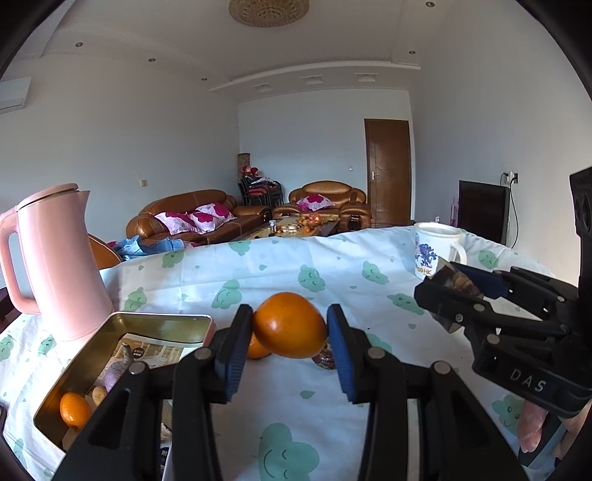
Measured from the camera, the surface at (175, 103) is eight feet away.
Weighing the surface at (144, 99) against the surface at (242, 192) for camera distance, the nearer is the surface at (144, 99).
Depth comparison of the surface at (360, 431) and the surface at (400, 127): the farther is the surface at (400, 127).
